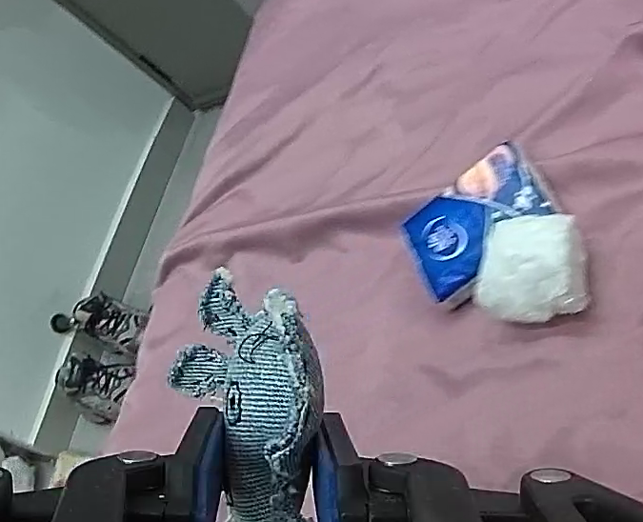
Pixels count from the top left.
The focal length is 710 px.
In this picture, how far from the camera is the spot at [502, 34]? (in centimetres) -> approximately 40 centimetres
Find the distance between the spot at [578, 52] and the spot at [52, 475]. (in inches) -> approximately 50 inches
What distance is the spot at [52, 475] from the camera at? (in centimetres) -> approximately 130 centimetres
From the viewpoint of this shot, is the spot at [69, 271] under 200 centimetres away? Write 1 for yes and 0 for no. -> 1
